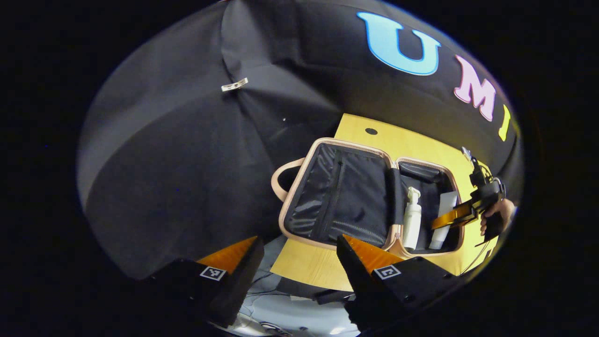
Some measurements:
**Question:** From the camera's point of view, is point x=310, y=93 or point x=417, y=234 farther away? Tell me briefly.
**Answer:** Depth comparison of point x=417, y=234 and point x=310, y=93: the farther is point x=310, y=93.

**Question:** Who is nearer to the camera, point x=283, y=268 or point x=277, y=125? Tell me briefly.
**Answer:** From the camera's viewpoint, the closer of point x=283, y=268 and point x=277, y=125 is point x=283, y=268.

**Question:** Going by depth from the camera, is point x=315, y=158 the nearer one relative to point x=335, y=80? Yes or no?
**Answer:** Yes.

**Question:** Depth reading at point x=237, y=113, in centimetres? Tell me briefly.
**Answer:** Looking through the camera, point x=237, y=113 is about 51.4 cm away.

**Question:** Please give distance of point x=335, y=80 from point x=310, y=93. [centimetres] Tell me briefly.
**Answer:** Straight-line distance, point x=335, y=80 to point x=310, y=93: 14.9 cm.

